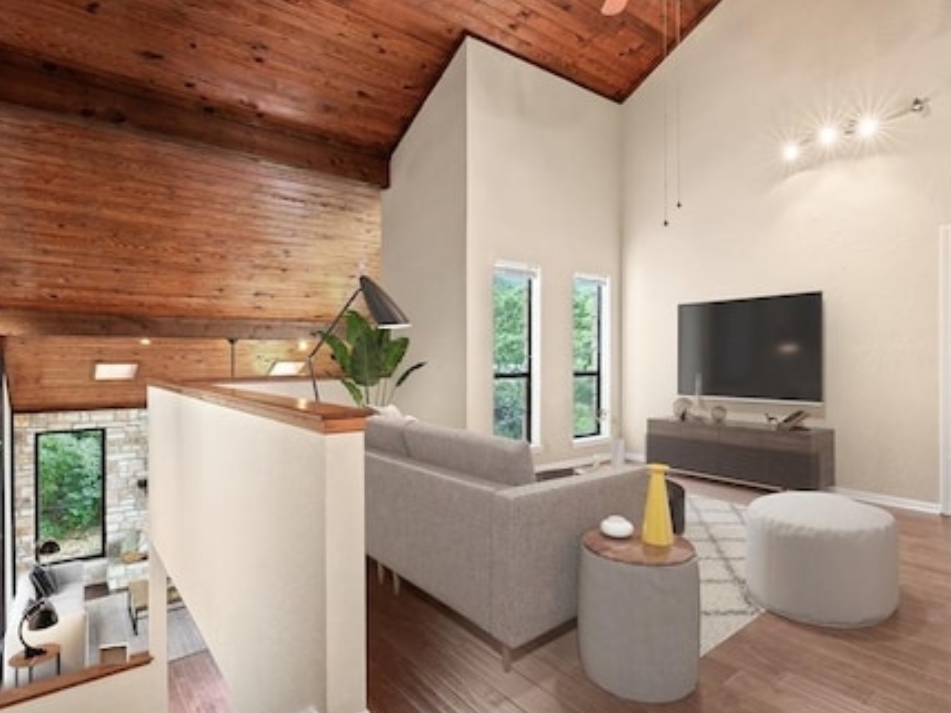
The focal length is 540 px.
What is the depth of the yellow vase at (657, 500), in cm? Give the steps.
Edges: (657, 464), (657, 547)
Physical size ≈ 33.8 cm
Apparent size = 547 - 464 = 83 px
Depth = focal length * physical size / apparent size = 540 * 33.8 / 83 = 219.9 cm
